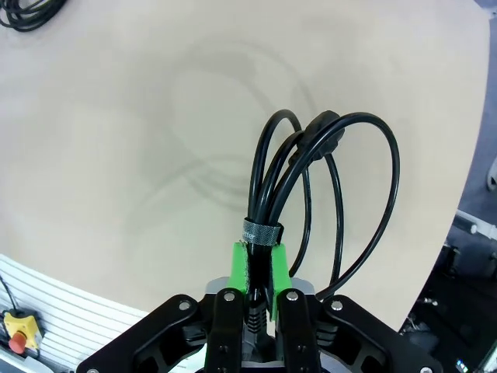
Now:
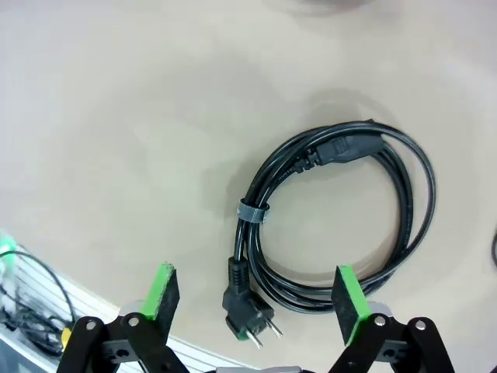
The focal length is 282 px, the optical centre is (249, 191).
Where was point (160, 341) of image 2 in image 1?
on the gripper
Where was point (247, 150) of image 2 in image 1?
[17, 124]
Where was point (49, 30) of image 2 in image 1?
out of view
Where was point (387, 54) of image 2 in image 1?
[70, 38]
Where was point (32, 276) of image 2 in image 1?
out of view
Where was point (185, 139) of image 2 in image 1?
out of view
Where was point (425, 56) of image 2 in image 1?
[95, 24]
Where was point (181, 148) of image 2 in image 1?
out of view
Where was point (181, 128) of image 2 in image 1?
out of view
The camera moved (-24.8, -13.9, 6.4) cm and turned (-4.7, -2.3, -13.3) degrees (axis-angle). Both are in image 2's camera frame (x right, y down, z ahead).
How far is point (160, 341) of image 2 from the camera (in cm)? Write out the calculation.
Same point in image 1: it moves with the camera, so can't triangulate
Estimated depth ≈ 8.1 cm
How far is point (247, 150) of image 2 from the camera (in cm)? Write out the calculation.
Same point in image 1: (17, 124)
Lens distortion: too large to triangulate
Estimated depth ≈ 19.3 cm
